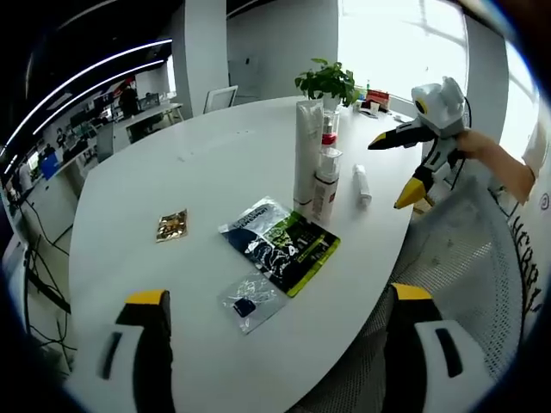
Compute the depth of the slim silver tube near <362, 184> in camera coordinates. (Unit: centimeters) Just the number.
34.6

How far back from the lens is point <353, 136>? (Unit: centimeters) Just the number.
62.9

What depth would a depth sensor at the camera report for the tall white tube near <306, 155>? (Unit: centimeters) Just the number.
22.8

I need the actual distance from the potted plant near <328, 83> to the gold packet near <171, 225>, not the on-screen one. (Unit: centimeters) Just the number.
97.9

